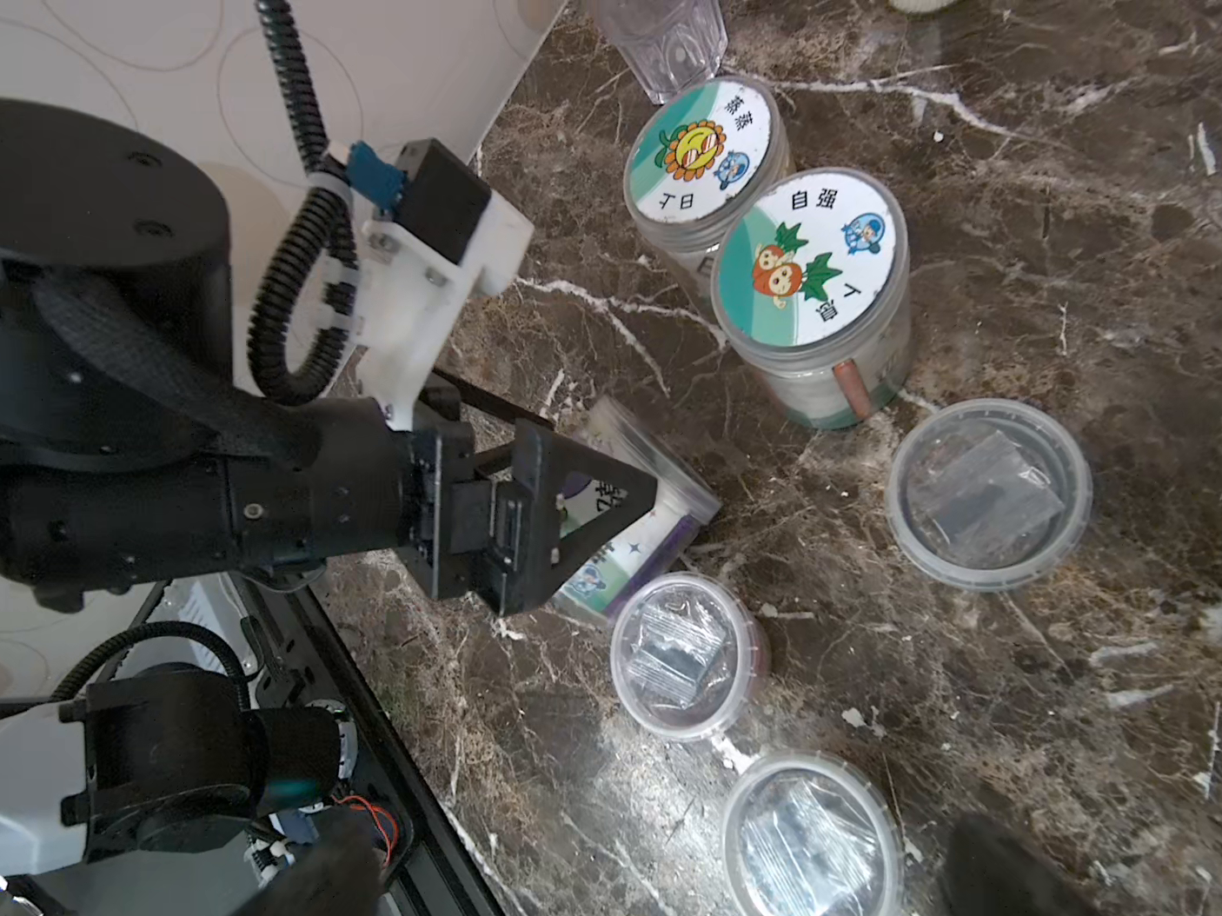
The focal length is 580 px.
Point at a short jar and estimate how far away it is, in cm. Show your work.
Location: (814, 859)
Edges: (724, 862), (900, 851)
Span in the image = √((900 - 724)² + (862 - 851)²) = 176 px
Physical span ≈ 6.7 cm
Depth = focal length × physical span / span in the image = 580 × 6.7 / 176 = 22.1 cm
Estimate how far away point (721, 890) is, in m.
0.293
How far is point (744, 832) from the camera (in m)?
0.235
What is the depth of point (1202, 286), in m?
0.258
